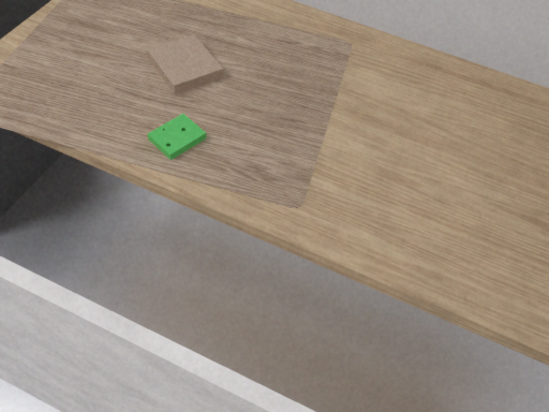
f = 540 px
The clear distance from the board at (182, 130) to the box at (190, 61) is 6.2 cm.
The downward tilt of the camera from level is 54°.
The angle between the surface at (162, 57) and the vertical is 89°.
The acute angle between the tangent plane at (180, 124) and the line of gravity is 88°.
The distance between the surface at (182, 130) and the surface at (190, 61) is 16.0 cm.
